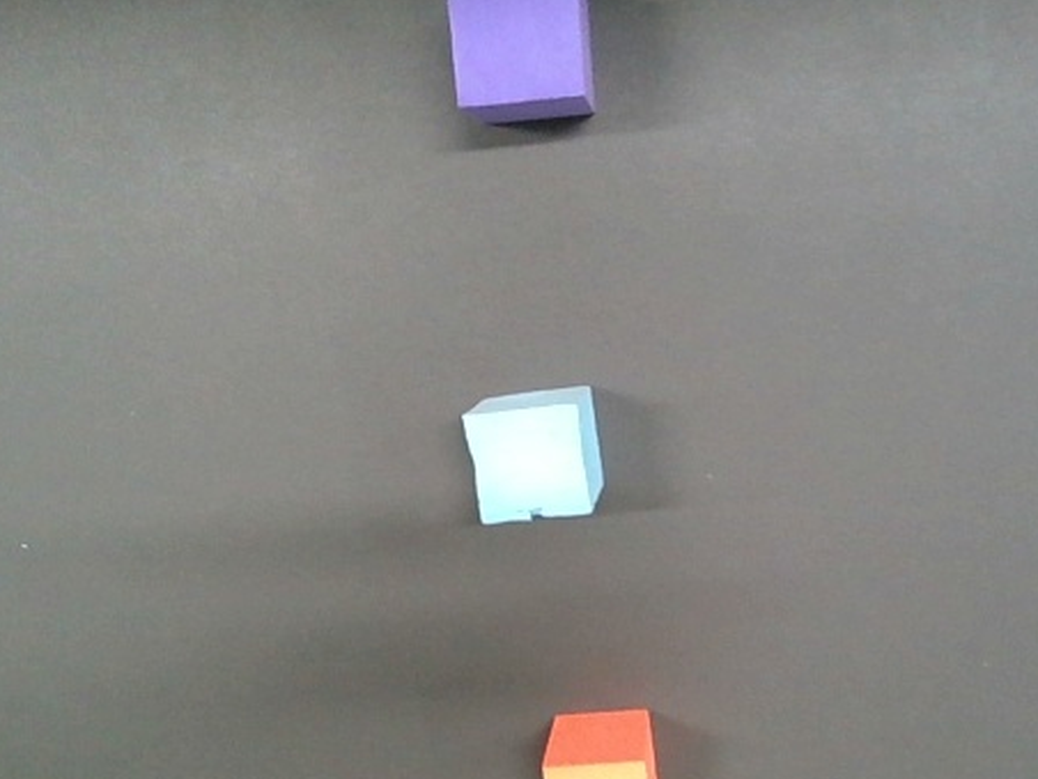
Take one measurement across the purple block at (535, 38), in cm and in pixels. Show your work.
Real size ~ 6.5 cm
Edges: (450, 47), (589, 34)
Size in the image = sqrt((589 - 450)**2 + (47 - 34)**2) = 140 px
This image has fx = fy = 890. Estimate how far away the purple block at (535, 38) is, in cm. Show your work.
Depth = focal length * real size / size in the image = 890 * 6.5 / 140 = 41.3 cm
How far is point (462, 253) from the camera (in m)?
0.499
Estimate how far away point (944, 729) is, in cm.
54.5
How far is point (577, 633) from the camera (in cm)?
55.3
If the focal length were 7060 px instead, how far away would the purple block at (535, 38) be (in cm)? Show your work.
Depth = focal length * real size / size in the image = 7060 * 6.5 / 140 = 327.8 cm
